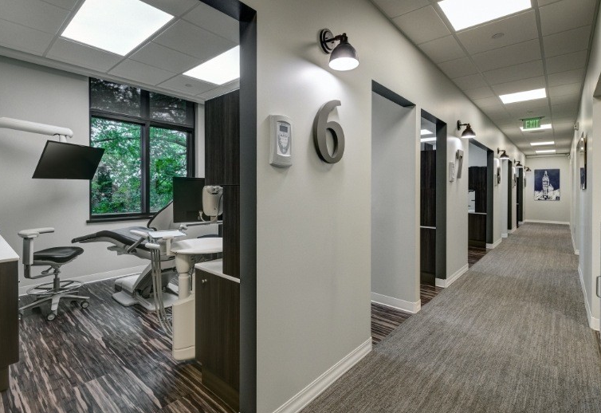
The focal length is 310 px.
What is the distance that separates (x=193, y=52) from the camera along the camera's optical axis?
134 inches

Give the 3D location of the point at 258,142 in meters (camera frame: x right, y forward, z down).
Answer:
(-0.22, 1.63, -0.33)

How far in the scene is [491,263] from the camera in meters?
5.72

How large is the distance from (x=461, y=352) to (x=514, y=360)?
38cm

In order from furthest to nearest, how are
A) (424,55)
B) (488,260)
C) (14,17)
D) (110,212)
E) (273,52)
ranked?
(488,260), (110,212), (424,55), (14,17), (273,52)

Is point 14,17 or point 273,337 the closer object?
point 273,337

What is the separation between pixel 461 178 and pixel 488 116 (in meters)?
2.67

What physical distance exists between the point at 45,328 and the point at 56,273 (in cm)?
70

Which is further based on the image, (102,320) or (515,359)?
(102,320)

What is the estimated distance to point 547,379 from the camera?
222 centimetres

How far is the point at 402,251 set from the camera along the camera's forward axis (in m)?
3.47

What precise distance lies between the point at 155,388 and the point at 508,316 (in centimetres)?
344

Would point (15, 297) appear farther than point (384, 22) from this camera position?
No

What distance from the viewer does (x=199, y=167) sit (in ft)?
18.3

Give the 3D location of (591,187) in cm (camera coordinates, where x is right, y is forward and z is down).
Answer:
(302, 324, -20)

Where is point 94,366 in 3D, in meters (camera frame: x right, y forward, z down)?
(-1.55, 2.37, 1.20)

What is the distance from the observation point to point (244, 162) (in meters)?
1.67

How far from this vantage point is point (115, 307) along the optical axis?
3520 mm

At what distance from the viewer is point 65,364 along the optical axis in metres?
2.38

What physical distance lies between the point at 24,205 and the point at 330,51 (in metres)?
4.09

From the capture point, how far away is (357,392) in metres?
2.07

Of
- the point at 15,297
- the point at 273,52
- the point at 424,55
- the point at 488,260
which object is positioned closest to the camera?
the point at 273,52

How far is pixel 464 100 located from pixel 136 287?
17.9ft
